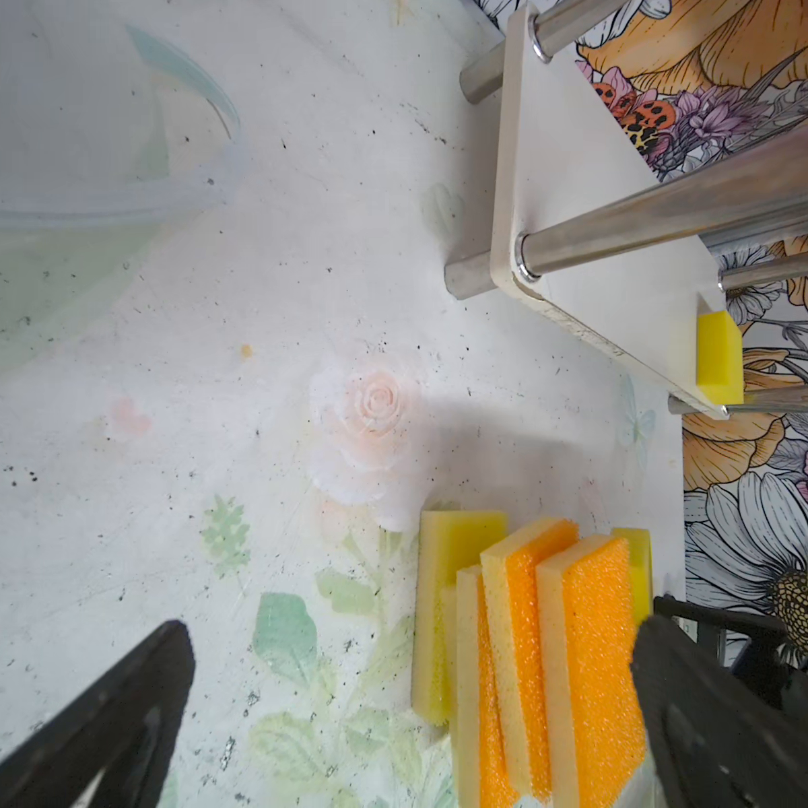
[INFO] gripper lateral delta to the metal post at pixel (475, 85): right by 0.045 meters
[INFO] in-hand camera vertical offset from the tool axis to the metal post at pixel (475, 85): up by 0.128 meters
[INFO] fingertip-to-orange sponge at pixel (582, 579) lateral offset: right by 0.080 meters
[INFO] TCP to the orange sponge at pixel (582, 579) along tool axis: 0.097 meters
